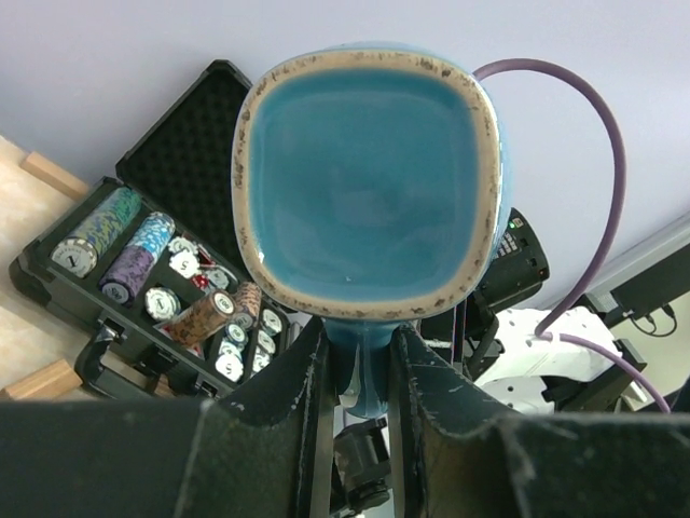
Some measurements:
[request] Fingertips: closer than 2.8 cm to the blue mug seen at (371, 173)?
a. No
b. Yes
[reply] a.
